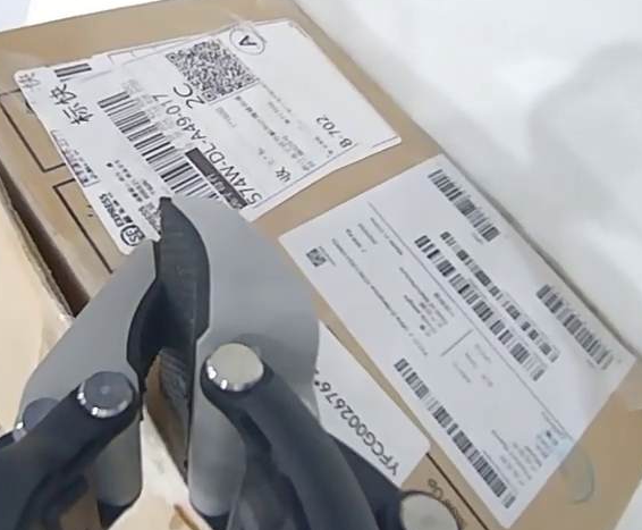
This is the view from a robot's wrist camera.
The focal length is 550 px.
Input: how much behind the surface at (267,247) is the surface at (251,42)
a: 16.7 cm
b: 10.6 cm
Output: b
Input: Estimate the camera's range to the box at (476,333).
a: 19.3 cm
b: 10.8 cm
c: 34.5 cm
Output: a
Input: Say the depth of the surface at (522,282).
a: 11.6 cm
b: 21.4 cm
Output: b
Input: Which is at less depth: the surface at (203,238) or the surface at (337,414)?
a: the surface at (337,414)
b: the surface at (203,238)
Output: b
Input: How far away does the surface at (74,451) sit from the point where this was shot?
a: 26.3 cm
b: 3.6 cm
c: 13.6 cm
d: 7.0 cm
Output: d
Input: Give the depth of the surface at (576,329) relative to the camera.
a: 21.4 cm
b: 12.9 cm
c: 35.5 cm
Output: a
